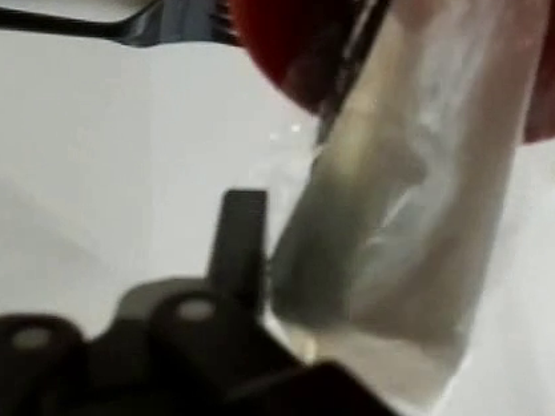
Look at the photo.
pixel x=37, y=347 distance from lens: 4.4in
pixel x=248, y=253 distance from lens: 5.4in
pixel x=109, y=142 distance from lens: 13.9in
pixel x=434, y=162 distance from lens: 5.7in
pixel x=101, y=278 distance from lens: 17.2in
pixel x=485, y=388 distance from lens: 23.1in
